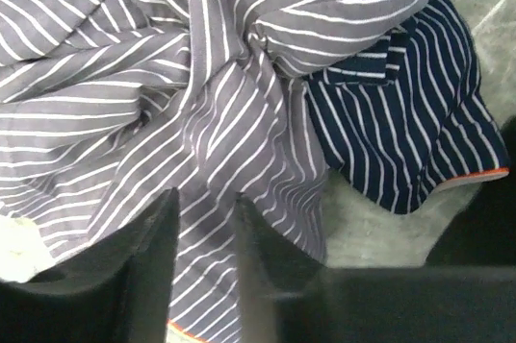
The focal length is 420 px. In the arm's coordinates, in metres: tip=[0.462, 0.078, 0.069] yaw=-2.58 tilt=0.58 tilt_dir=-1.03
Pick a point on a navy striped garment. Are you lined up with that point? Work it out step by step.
Navy striped garment: pixel (406, 130)
Spot straight below the gripper: (204, 194)
Gap right in the picture: about 0.085 m
Gap up in the picture: about 0.016 m
Picture right, in the arm's axes = (cos(yaw), sin(yaw)) = (cos(-2.58), sin(-2.58)) = (-0.846, -0.533)
Picture up, in the arm's axes = (-sin(yaw), cos(yaw)) = (0.533, -0.846)
Move = gap right * picture right + gap up * picture up = 0.085 * (-0.846, -0.533) + 0.016 * (0.533, -0.846) = (-0.063, -0.059) m
Target = tip + move = (0.462, 0.078) + (-0.063, -0.059) = (0.399, 0.019) m
Length of the move = sqrt((-0.063)^2 + (-0.059)^2) = 0.086 m
Lined up (within 0.02 m)? 0.086 >= 0.02, so no
